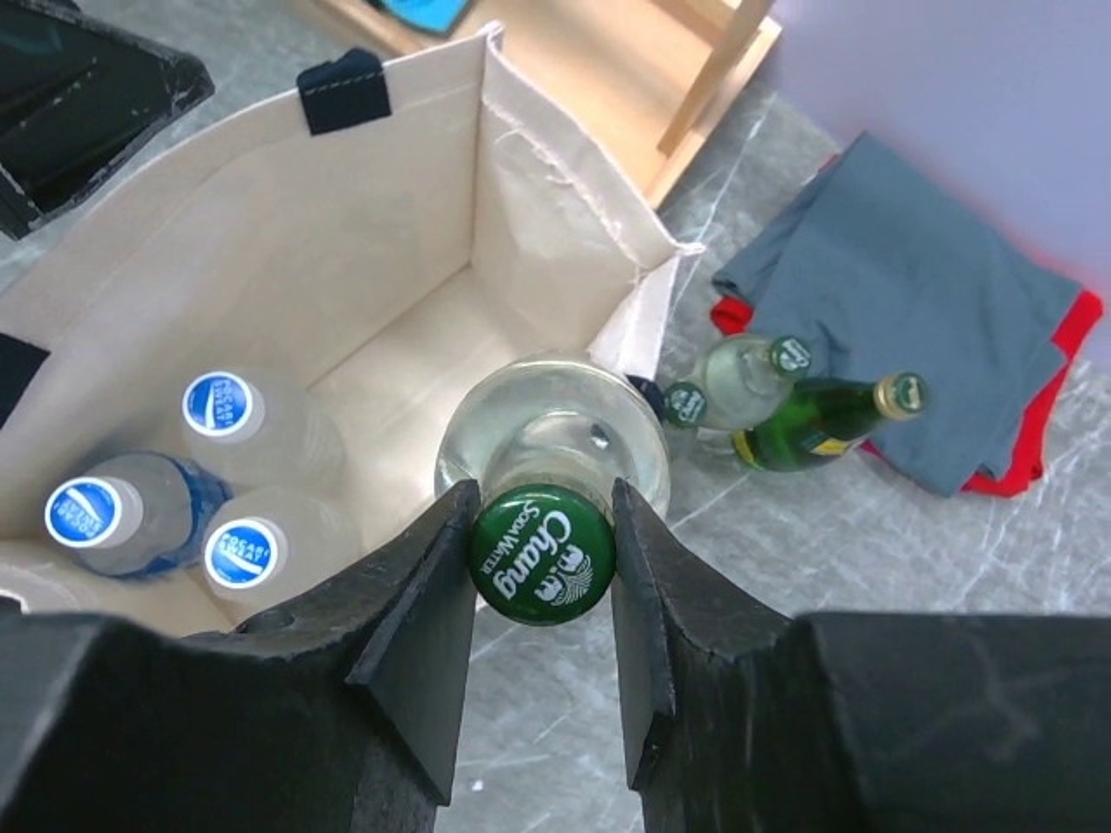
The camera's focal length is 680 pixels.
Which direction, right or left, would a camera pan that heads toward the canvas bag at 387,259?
left
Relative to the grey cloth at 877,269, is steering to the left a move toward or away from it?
away from
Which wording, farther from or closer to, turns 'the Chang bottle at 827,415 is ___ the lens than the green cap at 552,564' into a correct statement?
farther from
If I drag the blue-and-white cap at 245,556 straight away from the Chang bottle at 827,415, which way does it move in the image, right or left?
left
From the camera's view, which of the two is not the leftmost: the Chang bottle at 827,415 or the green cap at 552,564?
the Chang bottle
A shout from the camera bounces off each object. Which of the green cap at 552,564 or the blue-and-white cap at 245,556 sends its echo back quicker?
the green cap
